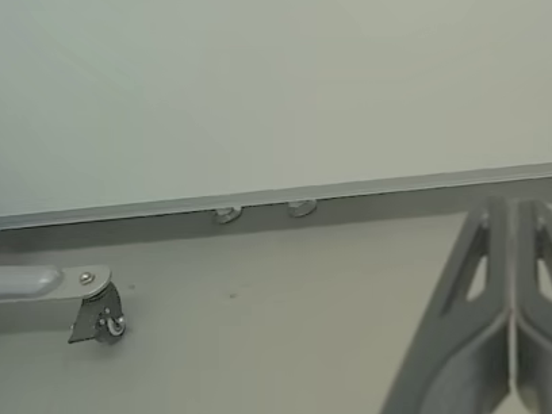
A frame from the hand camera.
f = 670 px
- How much distance separates the camera from the point at (376, 280)? Answer in a sentence.
- I'd estimate 74 centimeters.
- how far between the point at (383, 42) and the point at (318, 250)
Tell me briefly.
- About 27 centimeters.
- Work out which of the point at (16, 349) and the point at (383, 42) is closer to the camera. Answer in a sentence.
- The point at (383, 42) is closer to the camera.
- Find the distance between the point at (223, 169) and the camera. Tell me briefly.
- Roughly 84 centimeters from the viewpoint.
